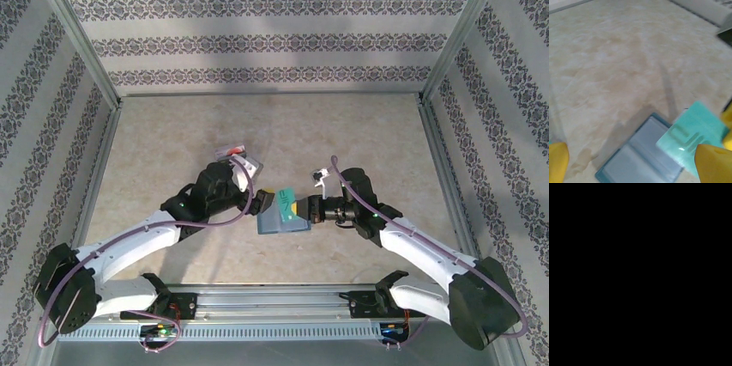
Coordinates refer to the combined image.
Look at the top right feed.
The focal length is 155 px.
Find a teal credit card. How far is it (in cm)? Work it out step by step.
Position in the image: (695, 134)
Opposite edges: (676, 161), (715, 115)
Size in pixels = √((715 - 676)² + (161 - 115)²) = 60 px
True size ≈ 5.5 cm
Distance from the camera = focal length × true size / size in pixels = 155 × 5.5 / 60 = 14.2 cm
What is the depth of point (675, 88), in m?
0.36
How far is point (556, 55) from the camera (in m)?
0.38
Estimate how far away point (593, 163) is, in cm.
25.4
